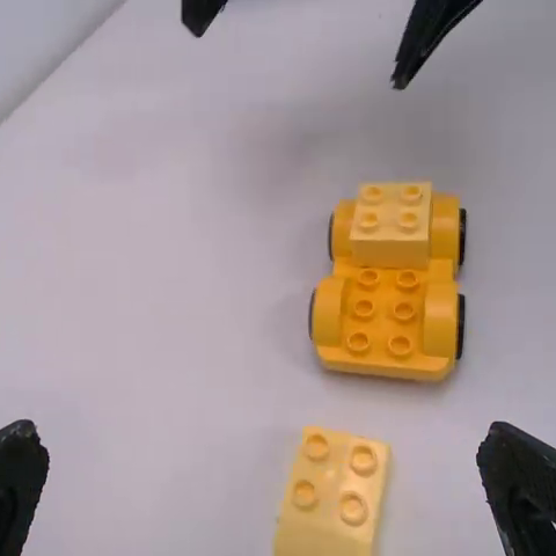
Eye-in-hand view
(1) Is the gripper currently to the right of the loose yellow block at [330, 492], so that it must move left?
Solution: no
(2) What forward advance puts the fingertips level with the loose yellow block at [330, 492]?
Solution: approximately 3.5 centimetres
